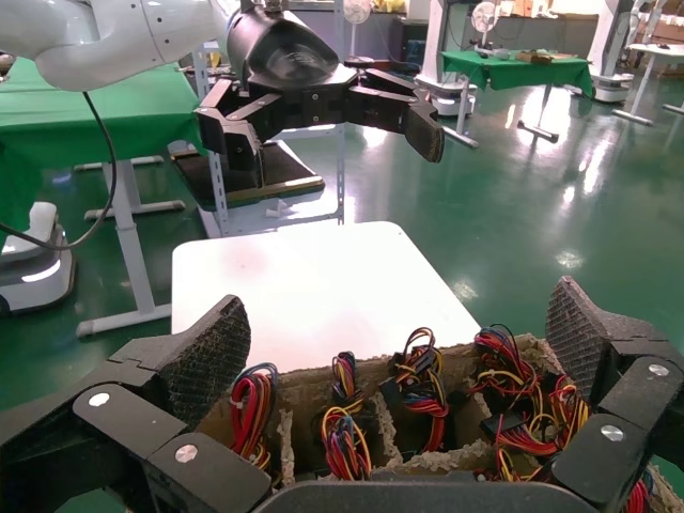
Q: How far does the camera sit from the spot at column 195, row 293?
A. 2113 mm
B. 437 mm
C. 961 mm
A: C.
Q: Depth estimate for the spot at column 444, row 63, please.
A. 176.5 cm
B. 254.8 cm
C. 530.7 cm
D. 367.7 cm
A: D.
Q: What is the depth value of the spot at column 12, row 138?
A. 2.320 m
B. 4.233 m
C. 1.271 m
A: C.
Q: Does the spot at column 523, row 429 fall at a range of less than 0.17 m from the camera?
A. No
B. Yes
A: A.
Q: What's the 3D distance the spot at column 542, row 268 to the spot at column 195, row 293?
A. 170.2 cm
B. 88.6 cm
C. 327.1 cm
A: A.
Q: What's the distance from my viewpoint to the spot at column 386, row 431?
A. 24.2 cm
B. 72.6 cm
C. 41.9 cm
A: C.
